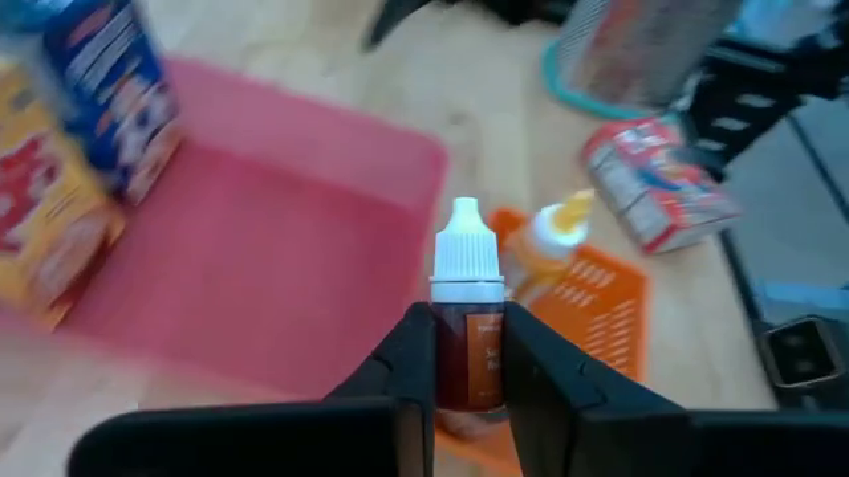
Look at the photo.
1. If this photo were printed on thin paper and viewed from the front, which side would the orange basket located at <593, 305> be on, left or right?
right
2. If the camera moved only as far as the yellow squeeze bottle located at <540, 245> is away, would it still fall short of the small brown bottle located at <467, 280>?
no
